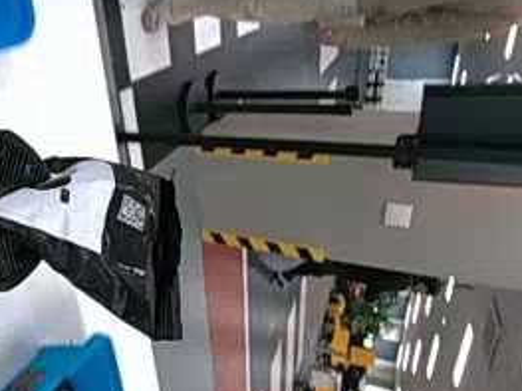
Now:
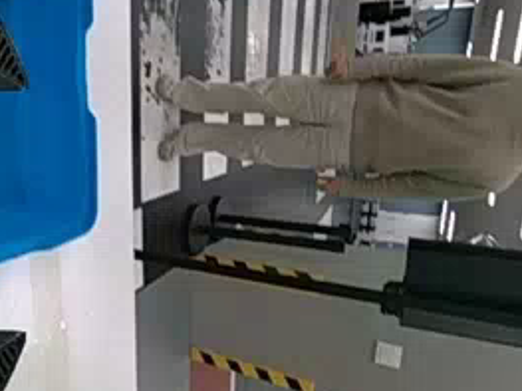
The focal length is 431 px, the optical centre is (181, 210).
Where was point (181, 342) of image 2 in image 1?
[191, 224]
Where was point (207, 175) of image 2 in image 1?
[200, 48]
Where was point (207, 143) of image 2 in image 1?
[196, 6]
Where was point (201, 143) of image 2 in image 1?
[189, 6]
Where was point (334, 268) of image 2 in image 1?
[342, 134]
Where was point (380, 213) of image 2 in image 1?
[386, 82]
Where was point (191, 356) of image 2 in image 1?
[202, 237]
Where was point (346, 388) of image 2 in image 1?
[356, 252]
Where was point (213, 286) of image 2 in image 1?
[217, 166]
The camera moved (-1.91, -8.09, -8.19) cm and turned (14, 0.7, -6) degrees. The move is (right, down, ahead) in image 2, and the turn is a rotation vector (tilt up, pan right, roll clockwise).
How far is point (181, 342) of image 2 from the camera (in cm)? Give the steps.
Match in image 1: (191, 224)
Lens distortion: small
Without the rotation = (191, 224) rotated by (-14, -0.7, 6) degrees = (179, 333)
Disparity in y = 333 - 342 = -9 px, too small to triangulate
Depth by eye ≈ 269.2 cm
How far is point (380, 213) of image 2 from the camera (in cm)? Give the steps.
Match in image 1: (386, 82)
Lens distortion: small
Without the rotation = (386, 82) rotated by (-14, -0.7, 6) degrees = (379, 212)
Disparity in x = 379 - 380 = -1 px, too small to triangulate
Depth by eye ≈ 1033.7 cm
